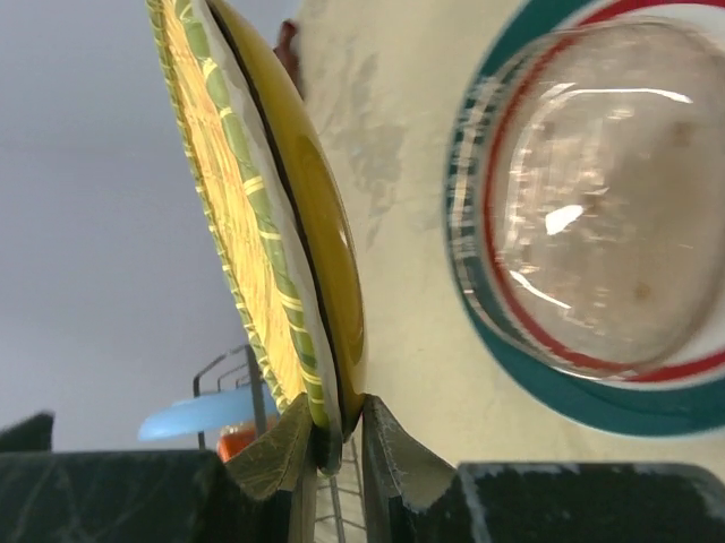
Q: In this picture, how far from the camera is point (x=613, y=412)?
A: 20.3 centimetres
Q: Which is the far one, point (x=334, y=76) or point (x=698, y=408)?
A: point (x=334, y=76)
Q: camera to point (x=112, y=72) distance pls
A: 70.1 centimetres
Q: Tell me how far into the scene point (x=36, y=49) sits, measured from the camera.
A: 63.5 centimetres
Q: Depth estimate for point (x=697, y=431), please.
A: 17.0 centimetres
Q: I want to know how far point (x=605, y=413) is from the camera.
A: 20.6 centimetres
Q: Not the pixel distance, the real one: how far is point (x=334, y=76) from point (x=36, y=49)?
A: 43.0 centimetres
